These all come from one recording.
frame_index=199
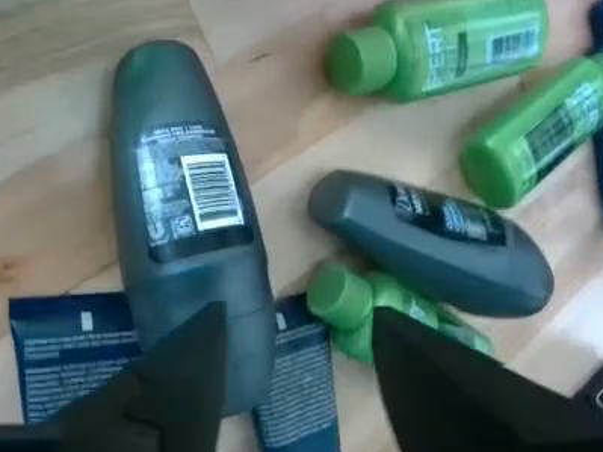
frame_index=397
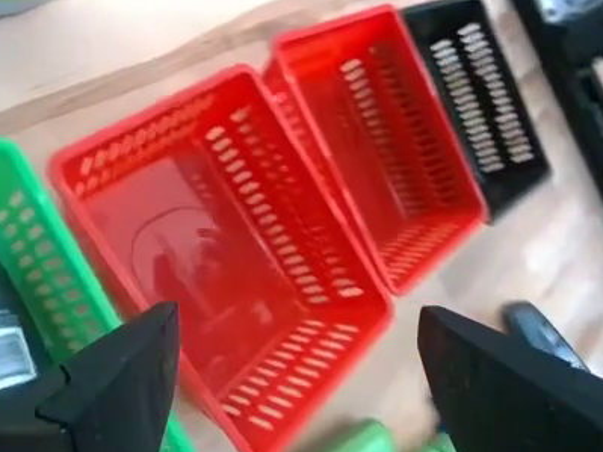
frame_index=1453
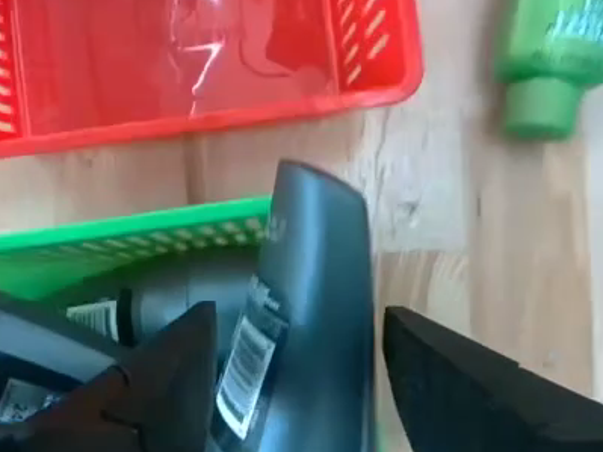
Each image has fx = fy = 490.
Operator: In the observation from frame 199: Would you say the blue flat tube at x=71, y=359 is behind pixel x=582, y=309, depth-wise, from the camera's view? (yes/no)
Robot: no
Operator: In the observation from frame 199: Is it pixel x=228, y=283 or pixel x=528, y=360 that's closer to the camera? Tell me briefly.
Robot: Looks like pixel x=228, y=283.
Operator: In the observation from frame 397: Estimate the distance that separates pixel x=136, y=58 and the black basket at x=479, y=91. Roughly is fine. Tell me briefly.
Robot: About 28 cm, straight-line.
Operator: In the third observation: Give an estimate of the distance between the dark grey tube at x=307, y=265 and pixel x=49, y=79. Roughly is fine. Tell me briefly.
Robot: approx 15 cm
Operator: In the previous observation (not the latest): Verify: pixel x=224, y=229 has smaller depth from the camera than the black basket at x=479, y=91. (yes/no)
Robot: yes
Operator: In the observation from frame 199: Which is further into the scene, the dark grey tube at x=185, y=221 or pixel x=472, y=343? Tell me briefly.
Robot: Pixel x=472, y=343 lies farther out.
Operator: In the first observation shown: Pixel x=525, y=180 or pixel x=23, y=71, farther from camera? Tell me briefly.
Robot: Pixel x=525, y=180 sits farther back.
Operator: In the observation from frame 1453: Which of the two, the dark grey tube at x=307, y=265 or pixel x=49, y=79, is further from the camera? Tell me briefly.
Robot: That would be pixel x=49, y=79.
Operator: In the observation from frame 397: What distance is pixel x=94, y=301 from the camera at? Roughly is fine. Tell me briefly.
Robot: 17 cm, roughly.
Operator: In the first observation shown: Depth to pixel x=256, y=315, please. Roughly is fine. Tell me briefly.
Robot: Close to 14 cm.
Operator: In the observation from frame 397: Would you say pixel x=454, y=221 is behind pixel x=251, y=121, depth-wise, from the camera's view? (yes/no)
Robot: yes
